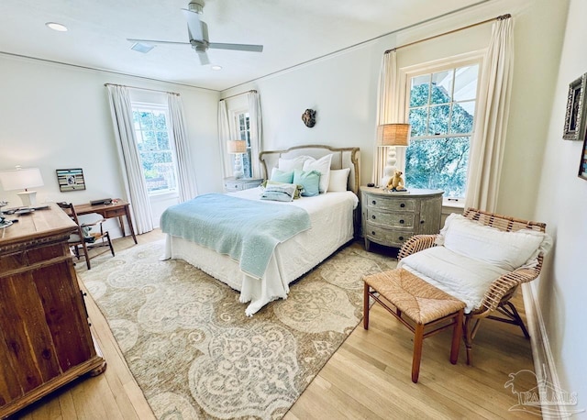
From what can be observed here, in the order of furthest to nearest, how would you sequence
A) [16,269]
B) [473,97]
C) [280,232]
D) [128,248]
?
[128,248] > [473,97] > [280,232] > [16,269]

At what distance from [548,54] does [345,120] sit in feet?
6.86

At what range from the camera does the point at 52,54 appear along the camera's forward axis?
314 cm

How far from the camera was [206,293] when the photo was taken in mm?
2412

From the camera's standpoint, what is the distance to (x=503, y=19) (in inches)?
90.3

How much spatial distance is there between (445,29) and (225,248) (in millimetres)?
3297

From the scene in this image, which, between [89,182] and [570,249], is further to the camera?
[89,182]

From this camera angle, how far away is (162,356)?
169 cm

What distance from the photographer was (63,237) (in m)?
1.36

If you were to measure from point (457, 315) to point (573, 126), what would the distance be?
1.38 metres

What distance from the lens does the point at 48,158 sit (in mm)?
3482

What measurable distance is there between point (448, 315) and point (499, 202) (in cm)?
194

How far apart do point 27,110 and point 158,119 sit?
1.75 m

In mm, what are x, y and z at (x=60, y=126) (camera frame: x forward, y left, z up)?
(3539, 3368, 1216)

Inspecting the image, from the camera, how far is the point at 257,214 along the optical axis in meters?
2.43

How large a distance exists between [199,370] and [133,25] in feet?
10.7

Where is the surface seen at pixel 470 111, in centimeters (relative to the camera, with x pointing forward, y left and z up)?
(279, -202, 112)

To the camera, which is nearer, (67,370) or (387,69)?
(67,370)

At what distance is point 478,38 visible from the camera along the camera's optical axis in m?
2.51

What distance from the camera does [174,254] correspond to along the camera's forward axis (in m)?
3.21

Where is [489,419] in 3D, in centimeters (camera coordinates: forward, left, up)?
(121, -97, -104)

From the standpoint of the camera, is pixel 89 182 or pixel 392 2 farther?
pixel 89 182

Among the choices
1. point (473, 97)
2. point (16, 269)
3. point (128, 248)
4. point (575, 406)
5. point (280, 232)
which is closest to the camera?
point (575, 406)
